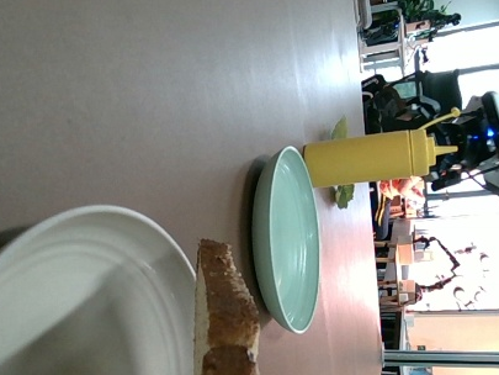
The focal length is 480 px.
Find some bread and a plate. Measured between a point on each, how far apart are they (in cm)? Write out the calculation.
Bread: pixel (227, 313), depth ≈ 13.9 cm
Plate: pixel (285, 206), depth ≈ 56.2 cm
Gap across the image ≈ 8.0 cm
Depth gap = 56.2 - 13.9 = 42.3 cm
Distance = √(gap across the image² + depth gap²) = √(8.0² + 42.3²) = 43.0 cm
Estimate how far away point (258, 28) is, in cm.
52.6
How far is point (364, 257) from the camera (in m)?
1.289
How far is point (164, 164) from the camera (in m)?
0.319
